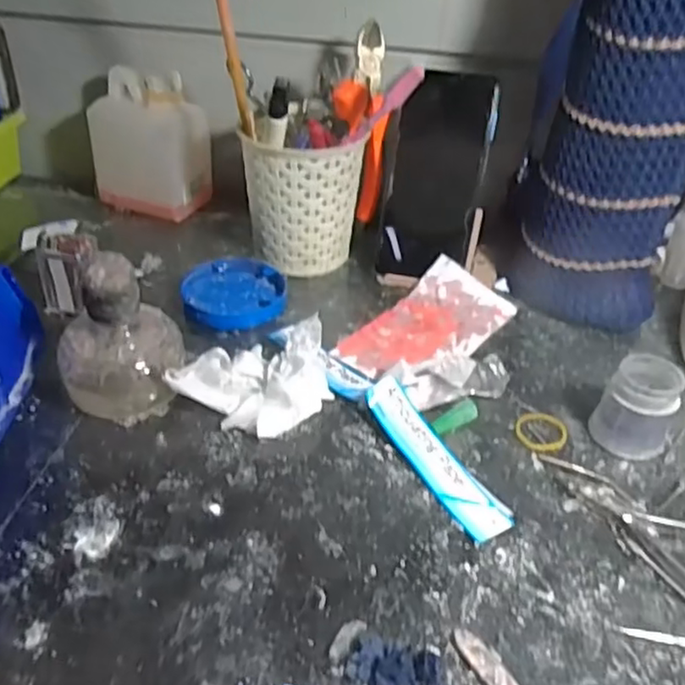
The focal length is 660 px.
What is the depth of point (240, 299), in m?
0.520
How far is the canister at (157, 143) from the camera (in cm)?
61.4
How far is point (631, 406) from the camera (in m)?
0.387
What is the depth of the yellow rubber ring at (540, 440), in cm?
42.2
